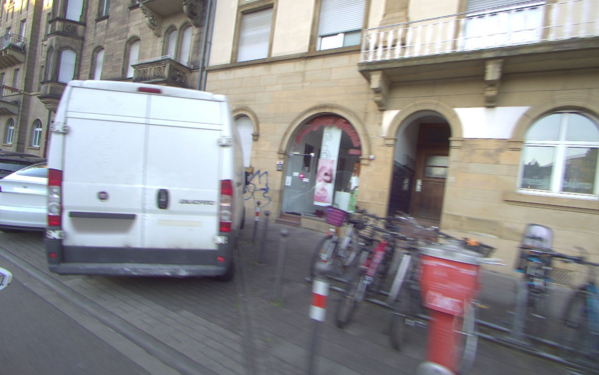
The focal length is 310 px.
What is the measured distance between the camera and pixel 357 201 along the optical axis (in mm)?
8711

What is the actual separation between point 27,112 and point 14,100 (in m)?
1.91

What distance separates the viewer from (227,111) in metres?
3.66

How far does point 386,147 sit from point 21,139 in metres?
26.6

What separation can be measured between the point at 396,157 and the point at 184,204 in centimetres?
648

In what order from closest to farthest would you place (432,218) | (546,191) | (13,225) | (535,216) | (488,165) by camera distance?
(13,225), (535,216), (488,165), (546,191), (432,218)

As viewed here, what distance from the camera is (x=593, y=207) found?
6.04 m

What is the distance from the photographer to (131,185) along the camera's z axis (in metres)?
3.50

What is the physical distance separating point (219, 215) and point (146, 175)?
922 mm

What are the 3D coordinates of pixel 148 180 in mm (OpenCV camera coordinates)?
(-1746, -174, 3517)

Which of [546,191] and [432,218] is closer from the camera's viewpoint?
[546,191]

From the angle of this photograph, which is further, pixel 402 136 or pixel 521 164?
pixel 402 136

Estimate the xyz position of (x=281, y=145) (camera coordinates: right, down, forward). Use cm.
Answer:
(-65, -161, 1016)

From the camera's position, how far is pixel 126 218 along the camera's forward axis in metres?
3.45

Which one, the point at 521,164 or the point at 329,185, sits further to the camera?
the point at 329,185

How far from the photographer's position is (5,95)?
23.7 m

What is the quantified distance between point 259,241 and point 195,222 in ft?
12.1

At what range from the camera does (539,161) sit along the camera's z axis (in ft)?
34.6

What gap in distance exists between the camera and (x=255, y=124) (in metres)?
10.9

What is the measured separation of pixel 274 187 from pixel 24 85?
77.1 feet

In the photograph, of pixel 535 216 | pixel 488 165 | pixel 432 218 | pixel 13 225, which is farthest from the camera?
pixel 432 218

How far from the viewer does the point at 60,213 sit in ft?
11.0

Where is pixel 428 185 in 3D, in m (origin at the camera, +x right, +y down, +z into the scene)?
(4.28, -0.33, 10.36)
